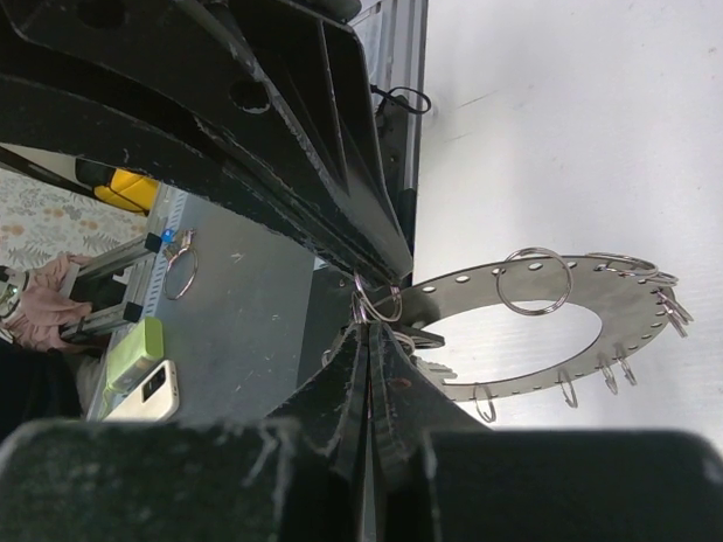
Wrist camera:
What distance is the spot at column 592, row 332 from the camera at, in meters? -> 0.351
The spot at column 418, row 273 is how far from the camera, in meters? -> 0.476
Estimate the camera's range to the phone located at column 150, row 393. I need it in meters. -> 0.677
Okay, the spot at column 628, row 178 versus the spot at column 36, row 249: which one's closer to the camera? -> spot at column 628, row 178
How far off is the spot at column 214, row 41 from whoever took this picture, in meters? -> 0.098
